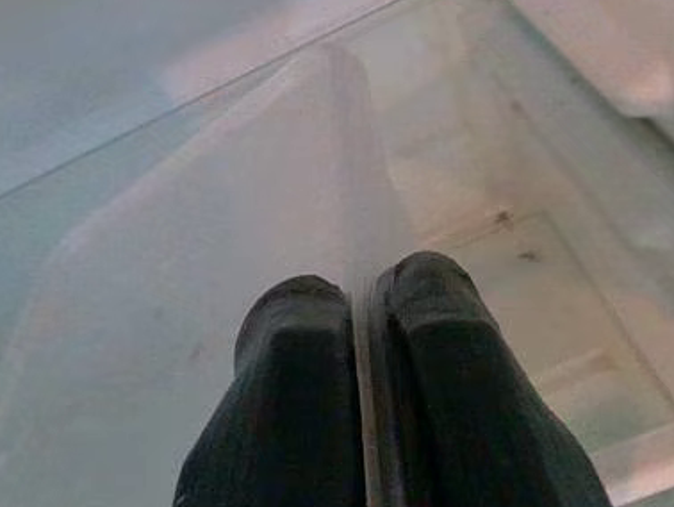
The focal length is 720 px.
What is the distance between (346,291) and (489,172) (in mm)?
325

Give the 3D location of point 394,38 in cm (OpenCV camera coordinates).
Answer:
(2.6, -9.4, 31.8)

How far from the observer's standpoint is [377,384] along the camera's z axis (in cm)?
7.8

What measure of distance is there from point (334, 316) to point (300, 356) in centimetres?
1.0

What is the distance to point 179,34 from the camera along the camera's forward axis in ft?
0.969

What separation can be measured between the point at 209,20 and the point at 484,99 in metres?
0.138

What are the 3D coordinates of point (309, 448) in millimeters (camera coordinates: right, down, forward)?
(-2, 17, 64)

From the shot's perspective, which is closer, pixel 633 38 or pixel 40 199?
pixel 633 38

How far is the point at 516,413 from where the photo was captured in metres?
0.065

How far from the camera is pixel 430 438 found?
0.065 m

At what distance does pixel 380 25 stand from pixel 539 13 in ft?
0.361

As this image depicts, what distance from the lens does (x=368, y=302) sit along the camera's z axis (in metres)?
0.095

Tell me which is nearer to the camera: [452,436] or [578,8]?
[452,436]

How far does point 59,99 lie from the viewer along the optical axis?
0.998ft

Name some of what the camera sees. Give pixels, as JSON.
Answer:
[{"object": "clear plastic container", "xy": [84, 390]}]

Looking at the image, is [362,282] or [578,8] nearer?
[362,282]

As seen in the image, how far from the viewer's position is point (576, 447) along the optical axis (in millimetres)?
67

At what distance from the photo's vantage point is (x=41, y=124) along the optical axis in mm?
310
